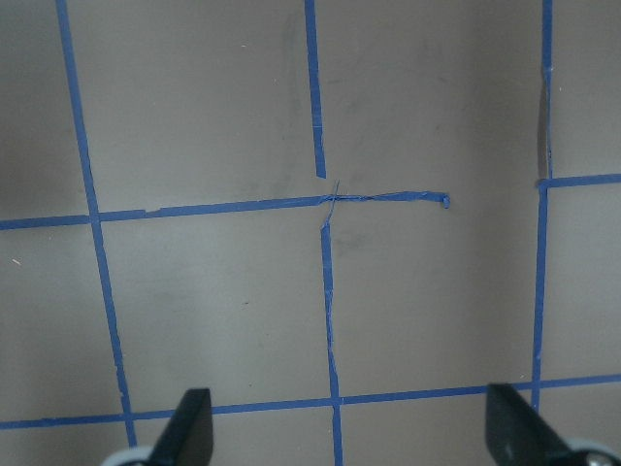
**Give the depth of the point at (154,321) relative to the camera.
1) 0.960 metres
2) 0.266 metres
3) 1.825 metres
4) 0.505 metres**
4

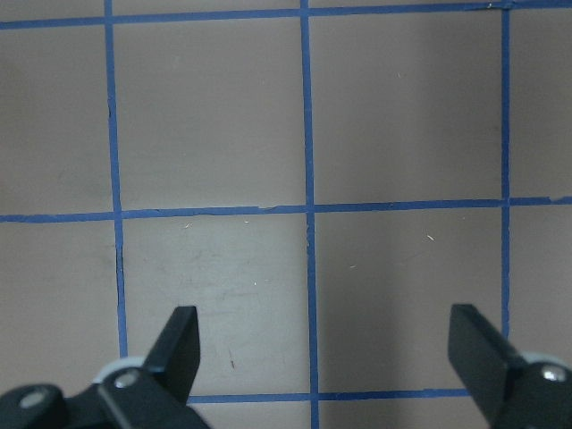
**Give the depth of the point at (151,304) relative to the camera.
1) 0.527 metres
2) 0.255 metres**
1

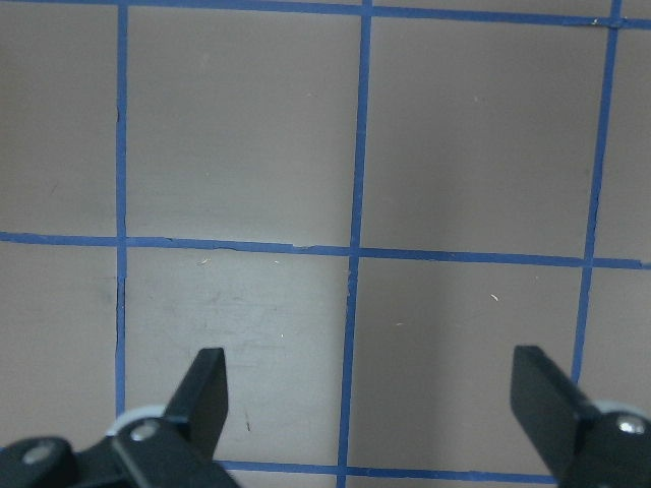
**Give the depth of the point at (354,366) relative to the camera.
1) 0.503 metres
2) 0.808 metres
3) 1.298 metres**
1

